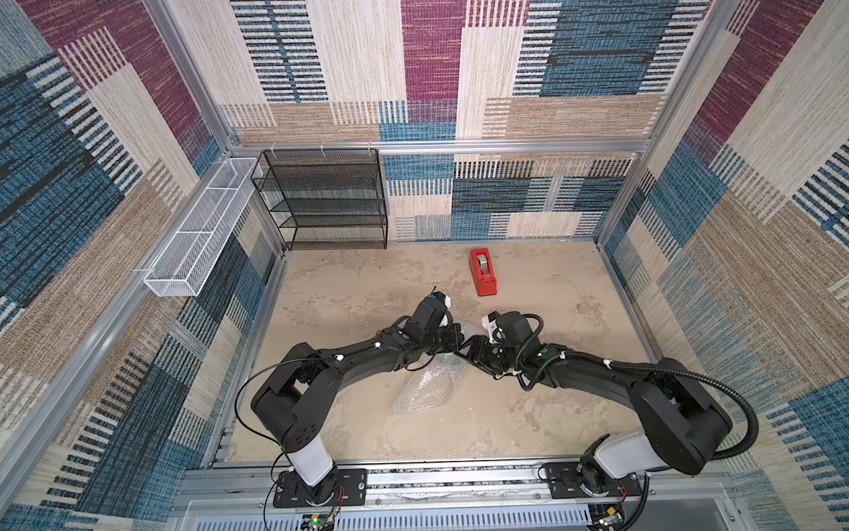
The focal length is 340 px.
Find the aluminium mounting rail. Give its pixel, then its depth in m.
(515, 488), 0.753 m
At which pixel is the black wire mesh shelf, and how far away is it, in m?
(322, 199), 1.121 m
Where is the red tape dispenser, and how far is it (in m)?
(479, 260), 1.079 m
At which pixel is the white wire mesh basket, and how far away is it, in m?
(185, 263), 0.722 m
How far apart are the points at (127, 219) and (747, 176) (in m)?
1.224
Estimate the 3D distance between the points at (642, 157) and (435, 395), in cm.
90.0
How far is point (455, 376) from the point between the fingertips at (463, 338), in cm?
10.1
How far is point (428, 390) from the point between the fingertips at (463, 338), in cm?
16.5
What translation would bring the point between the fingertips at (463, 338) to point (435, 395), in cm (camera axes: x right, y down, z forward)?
-7.3, 14.8, -1.3
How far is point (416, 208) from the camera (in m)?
1.156
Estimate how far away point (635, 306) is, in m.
1.085
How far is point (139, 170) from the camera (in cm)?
66.7
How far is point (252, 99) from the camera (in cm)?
85.5
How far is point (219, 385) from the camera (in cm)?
90.7
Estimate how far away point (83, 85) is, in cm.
55.5
